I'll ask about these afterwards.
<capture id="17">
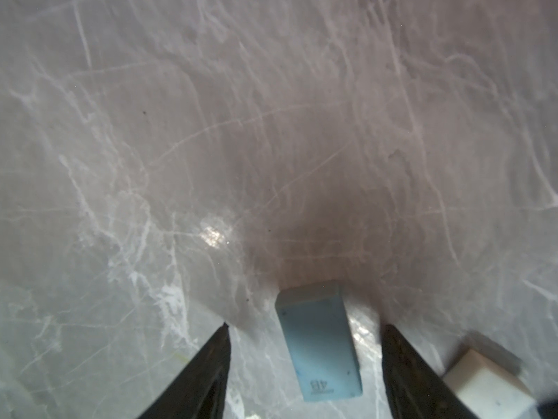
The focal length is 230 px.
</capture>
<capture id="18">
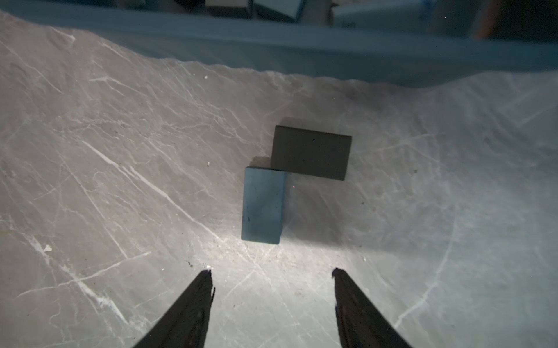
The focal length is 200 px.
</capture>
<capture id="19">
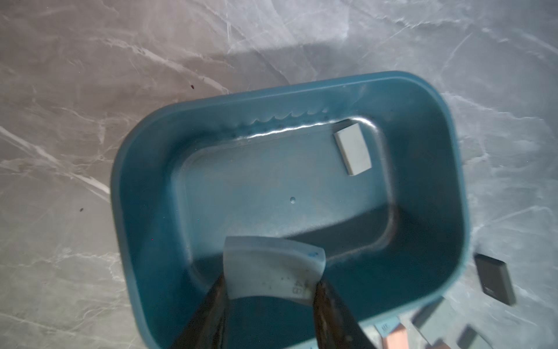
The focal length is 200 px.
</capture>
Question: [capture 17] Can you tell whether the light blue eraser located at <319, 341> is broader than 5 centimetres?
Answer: Nope

